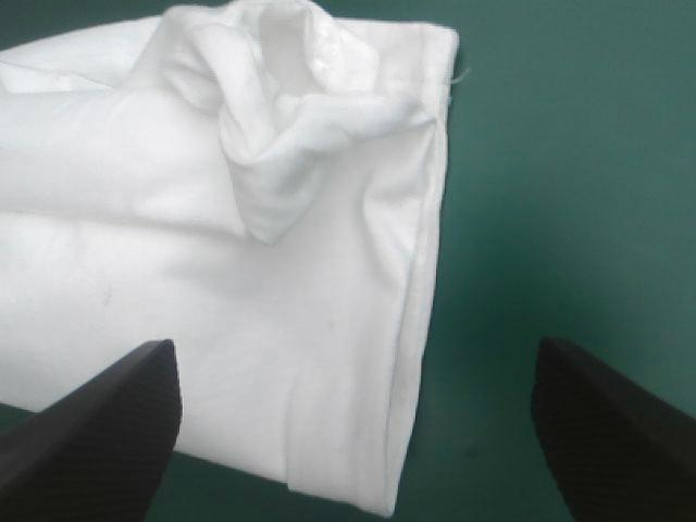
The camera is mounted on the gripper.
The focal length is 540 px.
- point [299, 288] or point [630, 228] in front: point [630, 228]
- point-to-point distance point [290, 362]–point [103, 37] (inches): 5.8
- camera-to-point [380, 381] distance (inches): 7.3
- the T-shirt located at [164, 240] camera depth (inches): 8.2
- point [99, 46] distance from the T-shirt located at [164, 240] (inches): 3.3
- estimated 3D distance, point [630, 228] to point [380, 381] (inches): 3.7
